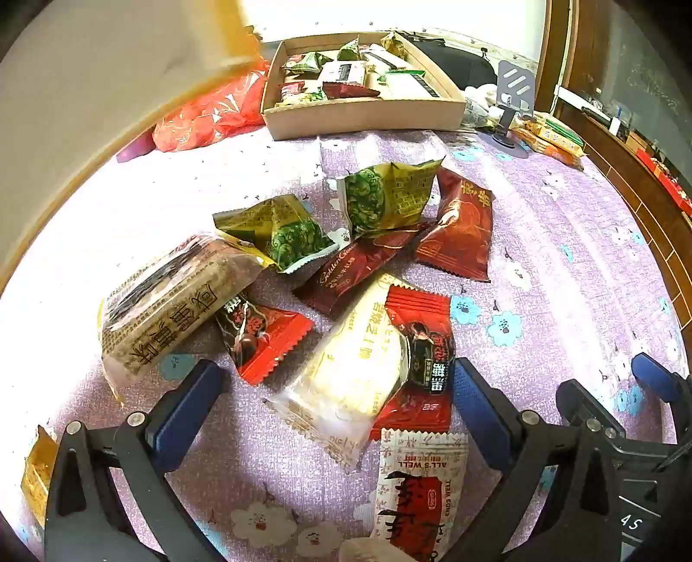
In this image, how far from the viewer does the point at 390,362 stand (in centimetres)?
10.6

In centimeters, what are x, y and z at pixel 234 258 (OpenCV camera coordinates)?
(-4.1, -1.1, 10.5)

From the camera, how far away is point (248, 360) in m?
0.10

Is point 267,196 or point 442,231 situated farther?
point 267,196

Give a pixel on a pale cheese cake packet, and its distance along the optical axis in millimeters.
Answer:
(359, 372), 104 millimeters

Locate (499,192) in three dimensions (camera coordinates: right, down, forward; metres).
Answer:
(0.142, -0.078, 0.186)

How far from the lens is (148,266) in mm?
122

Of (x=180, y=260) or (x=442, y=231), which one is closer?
(x=180, y=260)

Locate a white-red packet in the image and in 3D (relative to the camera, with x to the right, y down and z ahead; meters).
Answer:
(420, 489), at (0.034, 0.081, 0.078)

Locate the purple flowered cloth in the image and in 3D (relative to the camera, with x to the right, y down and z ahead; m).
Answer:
(562, 268), at (0.159, -0.010, 0.133)

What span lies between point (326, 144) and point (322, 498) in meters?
0.26

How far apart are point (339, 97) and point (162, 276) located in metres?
0.21

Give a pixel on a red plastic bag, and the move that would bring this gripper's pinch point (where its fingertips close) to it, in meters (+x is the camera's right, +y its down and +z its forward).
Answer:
[208, 113], offset (-0.150, -0.240, 0.117)

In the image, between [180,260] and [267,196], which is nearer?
[180,260]

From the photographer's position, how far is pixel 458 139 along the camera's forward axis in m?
0.25

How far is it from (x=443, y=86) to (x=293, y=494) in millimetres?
372

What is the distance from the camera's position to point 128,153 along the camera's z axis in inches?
9.82

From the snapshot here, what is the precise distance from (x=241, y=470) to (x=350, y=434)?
0.159 feet

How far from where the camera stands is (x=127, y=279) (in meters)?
0.12

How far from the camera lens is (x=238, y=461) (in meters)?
0.09

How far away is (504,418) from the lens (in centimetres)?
6.2

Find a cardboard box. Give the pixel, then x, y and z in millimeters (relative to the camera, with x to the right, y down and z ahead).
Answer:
(363,115), at (29, -158, 213)

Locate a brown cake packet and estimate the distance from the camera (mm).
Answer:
(169,303), 91 mm
